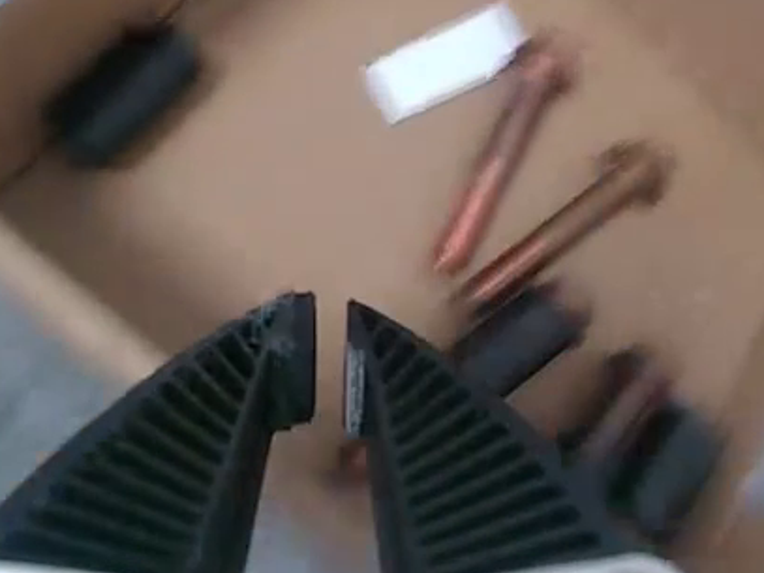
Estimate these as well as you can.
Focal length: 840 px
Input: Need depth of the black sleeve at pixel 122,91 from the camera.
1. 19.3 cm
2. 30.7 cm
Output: 1.
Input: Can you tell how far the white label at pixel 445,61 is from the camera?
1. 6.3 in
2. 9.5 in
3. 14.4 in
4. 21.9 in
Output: 2.
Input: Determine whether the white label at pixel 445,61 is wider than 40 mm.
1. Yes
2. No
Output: 2.
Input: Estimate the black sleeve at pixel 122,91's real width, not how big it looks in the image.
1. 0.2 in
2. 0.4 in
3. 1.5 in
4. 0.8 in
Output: 4.
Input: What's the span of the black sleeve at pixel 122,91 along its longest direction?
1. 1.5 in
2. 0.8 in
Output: 1.
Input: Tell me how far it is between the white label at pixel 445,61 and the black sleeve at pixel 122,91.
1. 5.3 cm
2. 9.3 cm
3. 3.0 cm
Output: 2.
